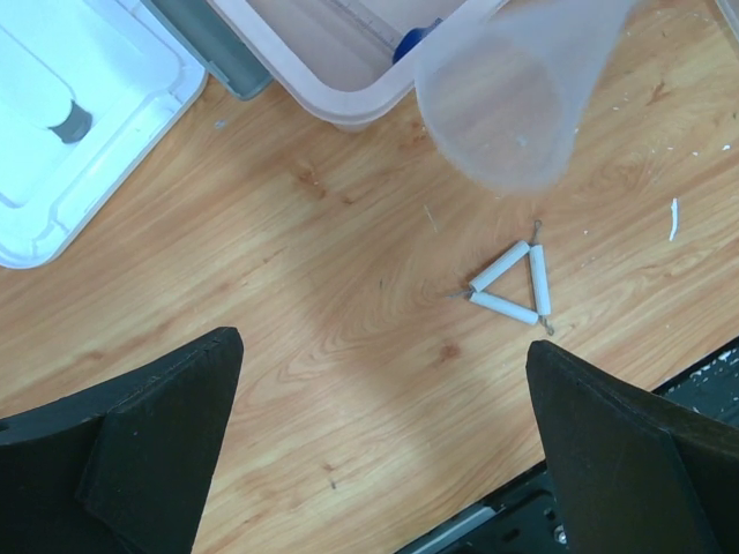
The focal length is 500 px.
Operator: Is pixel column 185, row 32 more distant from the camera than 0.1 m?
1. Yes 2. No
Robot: 1
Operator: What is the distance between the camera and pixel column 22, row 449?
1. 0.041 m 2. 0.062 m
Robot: 2
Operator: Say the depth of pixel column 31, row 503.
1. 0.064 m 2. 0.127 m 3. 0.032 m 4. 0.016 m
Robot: 1
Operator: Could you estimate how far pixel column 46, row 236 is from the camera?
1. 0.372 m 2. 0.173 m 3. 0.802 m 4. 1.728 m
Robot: 1
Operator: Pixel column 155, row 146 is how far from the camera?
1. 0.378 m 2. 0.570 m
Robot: 1
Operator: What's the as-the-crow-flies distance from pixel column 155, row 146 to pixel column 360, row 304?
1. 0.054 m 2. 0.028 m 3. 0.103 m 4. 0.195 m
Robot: 4
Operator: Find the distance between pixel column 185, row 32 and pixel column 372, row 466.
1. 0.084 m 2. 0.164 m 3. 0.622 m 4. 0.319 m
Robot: 4
